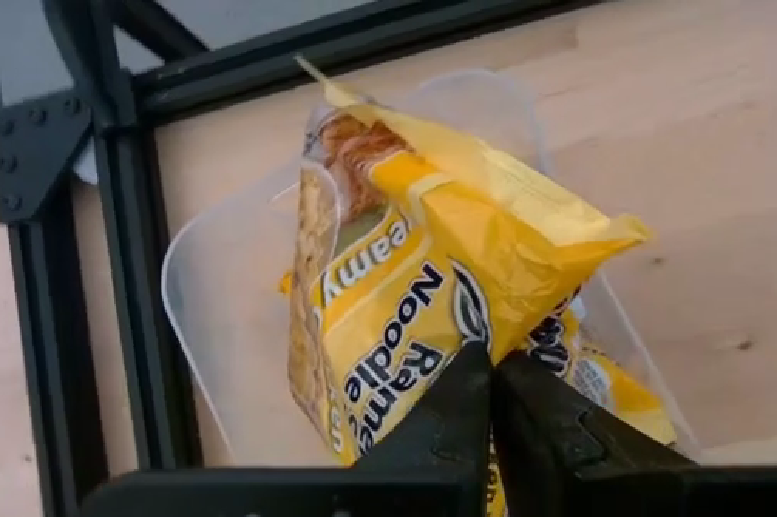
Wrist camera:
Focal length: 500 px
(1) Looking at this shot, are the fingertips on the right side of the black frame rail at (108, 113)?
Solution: Yes
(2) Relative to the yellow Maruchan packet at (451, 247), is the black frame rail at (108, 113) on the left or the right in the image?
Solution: Left
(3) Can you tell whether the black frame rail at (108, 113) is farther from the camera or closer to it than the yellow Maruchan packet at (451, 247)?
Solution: Farther
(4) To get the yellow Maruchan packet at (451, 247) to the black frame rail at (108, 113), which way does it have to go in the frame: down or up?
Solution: Up
